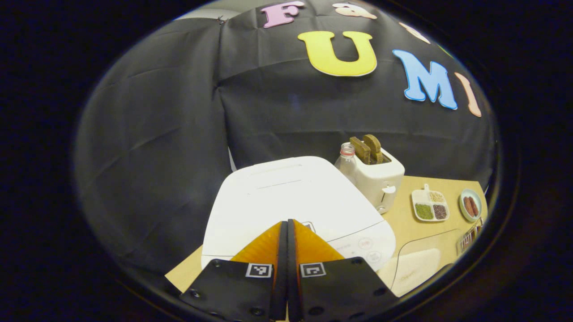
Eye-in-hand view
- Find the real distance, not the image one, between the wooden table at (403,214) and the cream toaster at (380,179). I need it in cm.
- about 20.2 centimetres
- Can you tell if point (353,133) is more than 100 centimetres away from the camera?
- no
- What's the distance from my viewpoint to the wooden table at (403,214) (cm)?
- about 30.9 centimetres
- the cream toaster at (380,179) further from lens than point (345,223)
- yes
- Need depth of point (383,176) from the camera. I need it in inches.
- about 11.3 inches
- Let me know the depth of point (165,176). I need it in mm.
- about 500 millimetres
